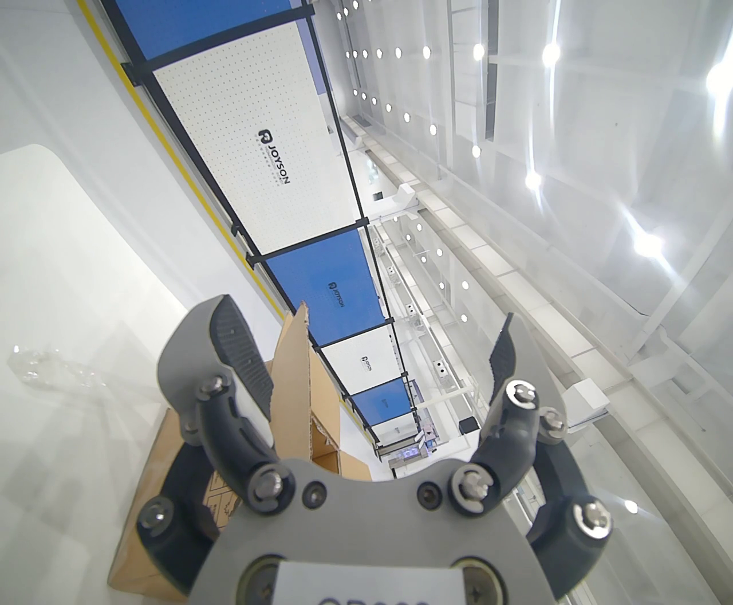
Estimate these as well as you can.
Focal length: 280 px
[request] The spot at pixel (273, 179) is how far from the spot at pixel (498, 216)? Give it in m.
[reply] 9.316
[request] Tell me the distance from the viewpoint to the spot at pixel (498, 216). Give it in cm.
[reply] 959.7
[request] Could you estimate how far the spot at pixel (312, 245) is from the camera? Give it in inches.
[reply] 102.7
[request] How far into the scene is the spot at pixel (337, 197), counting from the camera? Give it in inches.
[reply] 92.7
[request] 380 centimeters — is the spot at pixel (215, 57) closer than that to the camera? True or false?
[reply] True.
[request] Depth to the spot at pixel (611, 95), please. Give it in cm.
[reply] 541.3
